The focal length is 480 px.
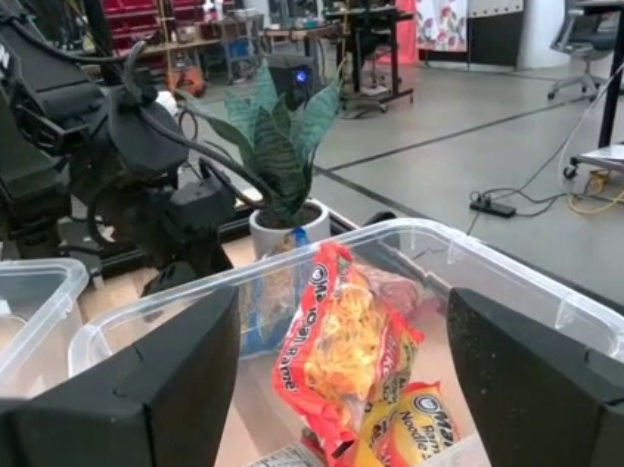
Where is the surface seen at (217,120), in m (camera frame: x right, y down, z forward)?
(-0.099, -0.118, 0.495)

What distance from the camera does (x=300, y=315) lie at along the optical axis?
0.303 metres

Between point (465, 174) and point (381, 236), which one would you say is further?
point (465, 174)

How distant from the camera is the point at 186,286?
300mm

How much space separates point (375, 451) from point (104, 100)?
334 mm

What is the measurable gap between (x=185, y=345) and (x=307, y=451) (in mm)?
240

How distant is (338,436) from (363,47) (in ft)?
13.429

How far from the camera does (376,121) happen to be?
405.4 centimetres

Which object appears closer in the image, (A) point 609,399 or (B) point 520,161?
(A) point 609,399

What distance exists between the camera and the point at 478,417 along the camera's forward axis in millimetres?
92

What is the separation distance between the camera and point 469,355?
95 millimetres

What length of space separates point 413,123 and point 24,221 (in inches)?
143.68

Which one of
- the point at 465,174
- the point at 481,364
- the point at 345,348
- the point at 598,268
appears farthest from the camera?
the point at 465,174

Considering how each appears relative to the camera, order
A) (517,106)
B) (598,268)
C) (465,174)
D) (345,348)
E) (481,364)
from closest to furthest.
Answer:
1. (481,364)
2. (345,348)
3. (598,268)
4. (465,174)
5. (517,106)

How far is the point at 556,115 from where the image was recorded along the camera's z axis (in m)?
3.715

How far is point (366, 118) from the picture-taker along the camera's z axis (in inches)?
164.92

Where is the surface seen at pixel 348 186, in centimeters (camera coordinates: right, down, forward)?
(21.4, -27.7, 281.6)

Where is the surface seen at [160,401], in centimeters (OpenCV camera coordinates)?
(-2.0, 2.2, 6.1)

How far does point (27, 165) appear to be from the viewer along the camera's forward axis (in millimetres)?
513

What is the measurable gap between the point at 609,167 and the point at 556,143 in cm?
80.5

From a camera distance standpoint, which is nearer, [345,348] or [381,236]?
[345,348]

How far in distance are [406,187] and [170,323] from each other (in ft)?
8.875

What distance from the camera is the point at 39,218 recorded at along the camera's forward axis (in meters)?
0.559
